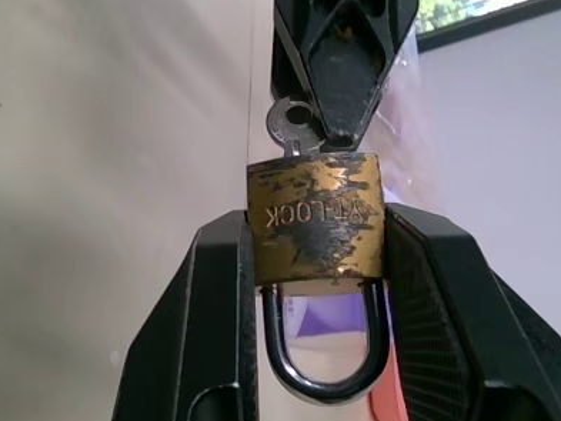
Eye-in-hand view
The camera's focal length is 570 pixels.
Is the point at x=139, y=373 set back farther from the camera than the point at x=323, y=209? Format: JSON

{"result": false}

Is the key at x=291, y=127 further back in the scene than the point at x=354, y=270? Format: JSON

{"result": true}

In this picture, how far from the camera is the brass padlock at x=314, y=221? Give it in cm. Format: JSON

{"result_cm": 9.4}

